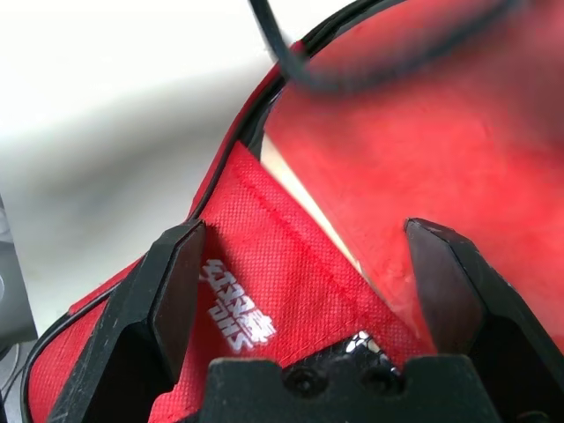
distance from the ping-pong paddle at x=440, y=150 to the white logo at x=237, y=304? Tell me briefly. I get 9.5cm.
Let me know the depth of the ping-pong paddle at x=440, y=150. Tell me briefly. It's about 13.1cm away.
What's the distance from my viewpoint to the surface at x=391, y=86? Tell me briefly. Roughly 14.0cm from the viewpoint.
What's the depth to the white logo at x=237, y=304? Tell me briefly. It's roughly 12.4cm from the lens.
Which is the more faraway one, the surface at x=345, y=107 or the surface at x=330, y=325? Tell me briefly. I think the surface at x=345, y=107.
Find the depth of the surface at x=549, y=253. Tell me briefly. Roughly 11.4cm from the viewpoint.
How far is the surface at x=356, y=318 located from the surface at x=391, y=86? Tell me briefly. approx 9.2cm
